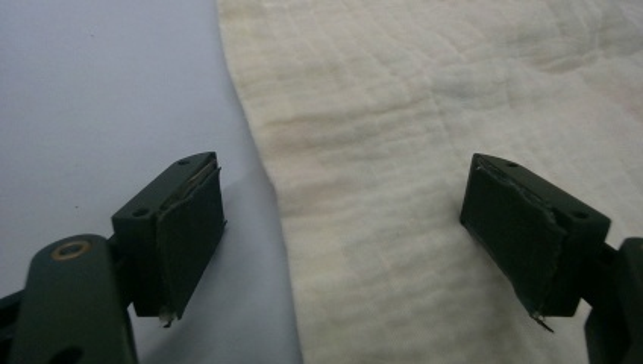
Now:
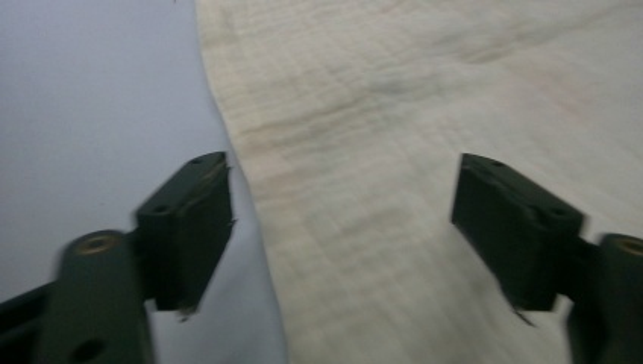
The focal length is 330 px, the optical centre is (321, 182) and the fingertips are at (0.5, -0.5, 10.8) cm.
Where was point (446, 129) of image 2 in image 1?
[519, 148]
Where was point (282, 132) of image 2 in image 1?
[320, 129]
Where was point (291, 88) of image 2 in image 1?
[332, 78]
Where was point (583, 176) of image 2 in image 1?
out of view
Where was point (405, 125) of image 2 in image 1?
[471, 138]
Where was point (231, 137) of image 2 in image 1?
[252, 129]
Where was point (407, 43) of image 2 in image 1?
[477, 36]
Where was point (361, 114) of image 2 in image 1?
[419, 118]
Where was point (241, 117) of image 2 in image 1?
[268, 106]
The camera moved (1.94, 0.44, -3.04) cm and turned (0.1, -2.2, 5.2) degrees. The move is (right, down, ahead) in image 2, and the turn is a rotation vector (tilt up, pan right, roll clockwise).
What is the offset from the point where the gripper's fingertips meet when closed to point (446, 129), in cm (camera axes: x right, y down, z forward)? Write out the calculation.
Same point in image 1: (519, 148)
Lens distortion: small
With the camera's turn undone = (519, 148) rotated by (-0.1, 2.2, -5.2) degrees = (533, 129)
Parallax in x = 533 - 446 = 87 px
Pixels from centre = 533 - 321 = 212 px
Depth = (focal length * move right - pixels from centre * move ahead) / parallax = (330 * 1.94 - 212 * (-3.04)) / 87 = (640.2 - (-644.48)) / 87 = 1284.68 / 87 = 14.8 cm
Right of the camera = (x - centre x) * depth / focal length = (446 - 321) * 14.8 / 330 = 5.6 cm
Down from the camera = (y - centre y) * depth / focal length = (129 - 182) * 14.8 / 330 = -2.4 cm
From the fingertips = (right, down, depth) - fingertips = (5.6, -2.4, 14.8) - (0.5, -0.5, 10.8) = (5.1, -1.9, 4.0) cm
Between the fingers? no
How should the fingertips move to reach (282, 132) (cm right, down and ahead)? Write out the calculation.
Same point in image 1: (320, 129)
Lens distortion: small
With the camera's turn undone = (320, 129) rotated by (-0.1, 2.2, -5.2) degrees = (328, 129)
Parallax in x = 328 - 282 = 46 px
Pixels from centre = 328 - 321 = 7 px
Depth = (focal length * move right - pixels from centre * move ahead) / parallax = (330 * 1.94 - 7 * (-3.04)) / 46 = (640.2 - (-21.28)) / 46 = 661.48 / 46 = 14.4 cm
Right of the camera = (x - centre x) * depth / focal length = (282 - 321) * 14.4 / 330 = -1.7 cm
Down from the camera = (y - centre y) * depth / focal length = (132 - 182) * 14.4 / 330 = -2.2 cm
From the fingertips = (right, down, depth) - fingertips = (-1.7, -2.2, 14.4) - (0.5, -0.5, 10.8) = (-2.2, -1.7, 3.6) cm
Between the fingers? no
